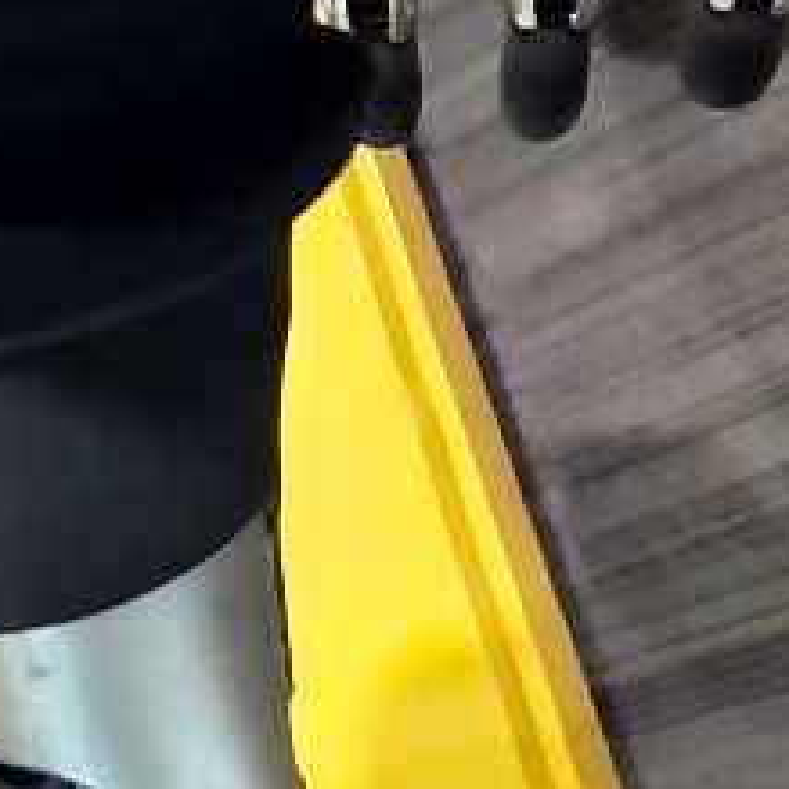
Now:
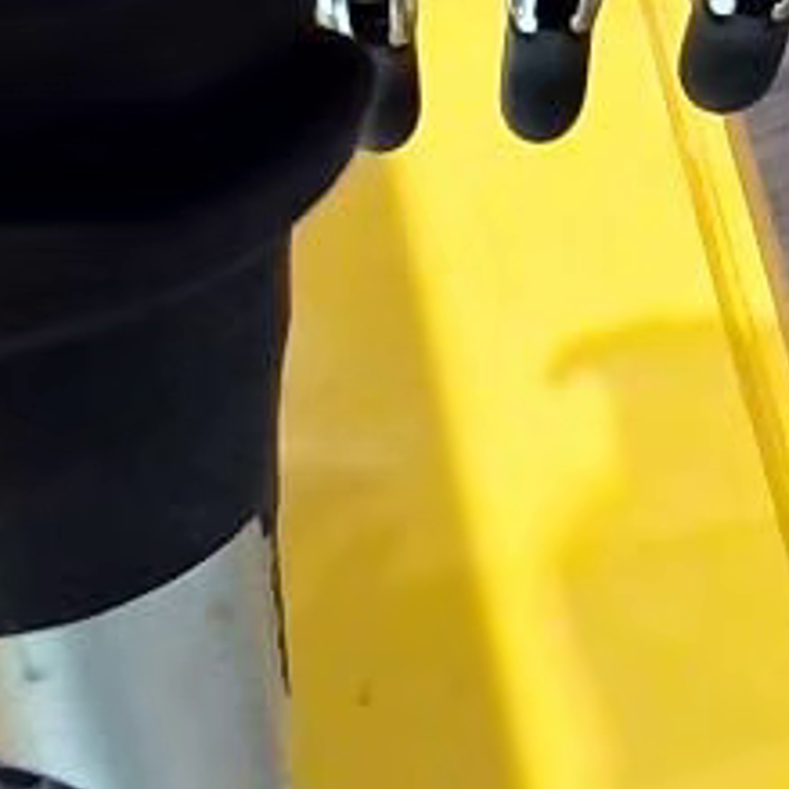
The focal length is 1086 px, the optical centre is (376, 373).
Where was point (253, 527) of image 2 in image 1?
on the gripper
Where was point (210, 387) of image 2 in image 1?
on the gripper
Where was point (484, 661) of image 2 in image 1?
out of view
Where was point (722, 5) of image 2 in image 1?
on the gripper
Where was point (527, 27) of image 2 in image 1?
on the gripper
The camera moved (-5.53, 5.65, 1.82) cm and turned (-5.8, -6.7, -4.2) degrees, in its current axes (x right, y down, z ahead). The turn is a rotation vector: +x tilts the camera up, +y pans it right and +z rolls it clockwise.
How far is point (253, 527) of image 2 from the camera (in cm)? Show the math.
In image 1: it moves with the camera, so can't triangulate
Depth by eye ≈ 7.6 cm
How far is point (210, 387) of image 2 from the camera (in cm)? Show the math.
In image 1: it moves with the camera, so can't triangulate
Depth by eye ≈ 6.4 cm
